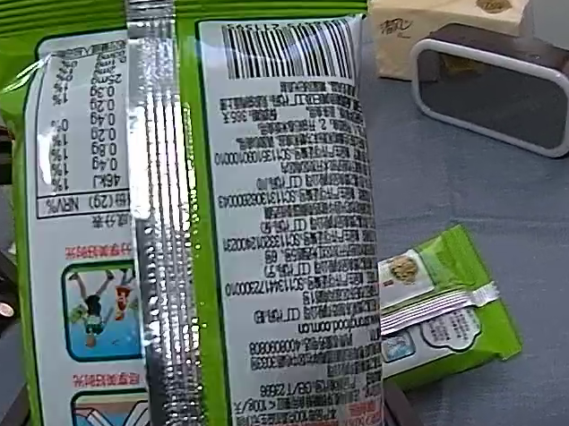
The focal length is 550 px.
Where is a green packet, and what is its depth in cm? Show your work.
Pixel: (193, 217)
Opposite edges: (24, 340), (378, 312)
Size in pixels = sqrt((378 - 24)^2 + (340 - 312)^2) = 355 px
Real size ≈ 6.1 cm
Distance = focal length * real size / size in pixels = 550 * 6.1 / 355 = 9.5 cm
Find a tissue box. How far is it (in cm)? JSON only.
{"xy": [407, 11], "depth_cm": 41.0}
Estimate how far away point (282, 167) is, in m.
0.092
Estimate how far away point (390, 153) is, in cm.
39.2
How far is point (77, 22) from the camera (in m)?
0.099
